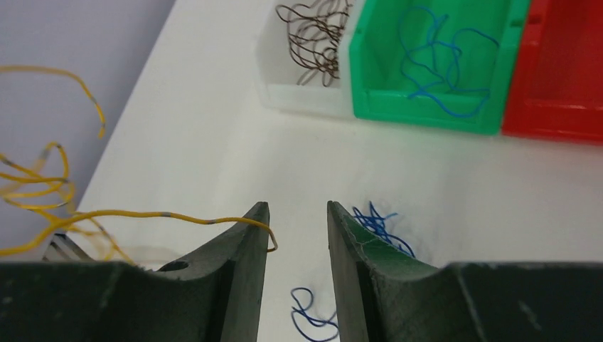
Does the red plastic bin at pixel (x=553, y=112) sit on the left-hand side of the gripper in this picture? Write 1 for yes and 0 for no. 0
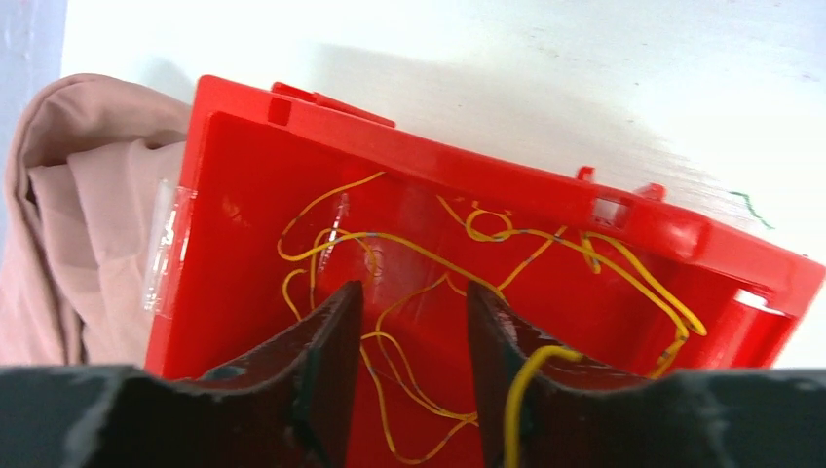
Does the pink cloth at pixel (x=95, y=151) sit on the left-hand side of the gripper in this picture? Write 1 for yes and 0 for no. 1
